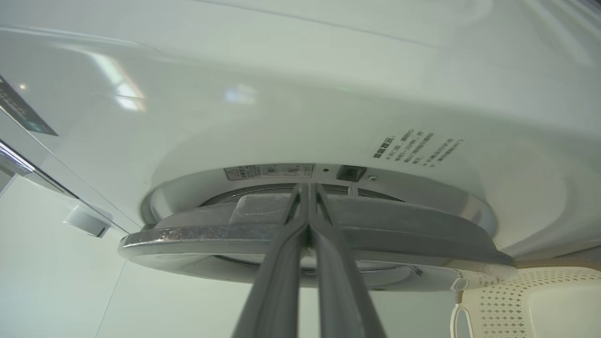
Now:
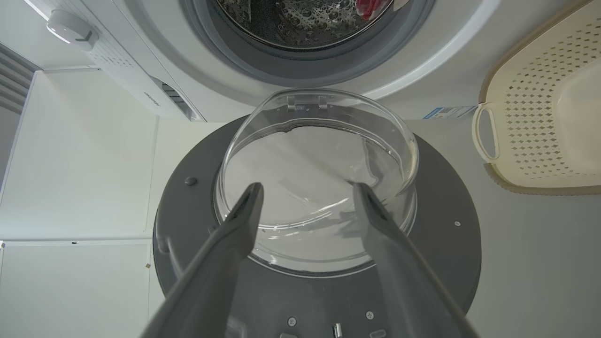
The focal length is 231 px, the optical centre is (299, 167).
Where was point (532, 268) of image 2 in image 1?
out of view
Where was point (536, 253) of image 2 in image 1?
out of view
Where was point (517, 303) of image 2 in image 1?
out of view
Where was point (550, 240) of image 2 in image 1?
out of view
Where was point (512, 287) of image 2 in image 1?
out of view
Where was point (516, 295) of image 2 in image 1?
out of view
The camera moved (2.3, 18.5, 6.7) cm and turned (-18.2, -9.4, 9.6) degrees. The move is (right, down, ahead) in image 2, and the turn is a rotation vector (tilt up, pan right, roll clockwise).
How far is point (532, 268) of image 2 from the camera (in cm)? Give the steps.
Match in image 1: out of view, so can't triangulate
Estimated depth ≈ 44.8 cm
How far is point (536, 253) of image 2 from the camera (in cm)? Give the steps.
Match in image 1: out of view, so can't triangulate
Estimated depth ≈ 44.2 cm
